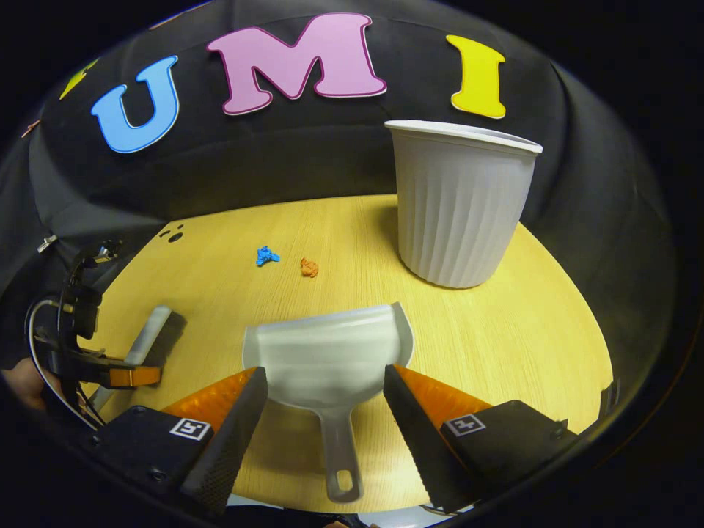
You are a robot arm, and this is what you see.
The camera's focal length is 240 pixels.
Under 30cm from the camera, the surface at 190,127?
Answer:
No
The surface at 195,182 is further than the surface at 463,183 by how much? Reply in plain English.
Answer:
30.2cm behind.
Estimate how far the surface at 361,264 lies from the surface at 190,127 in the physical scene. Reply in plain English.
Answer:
~57.4cm
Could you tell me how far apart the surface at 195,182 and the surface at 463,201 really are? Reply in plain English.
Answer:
~66.0cm
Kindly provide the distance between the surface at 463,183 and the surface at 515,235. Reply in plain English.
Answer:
I'd say 34.3cm.
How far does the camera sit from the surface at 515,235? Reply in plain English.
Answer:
It's roughly 44.0cm from the lens.
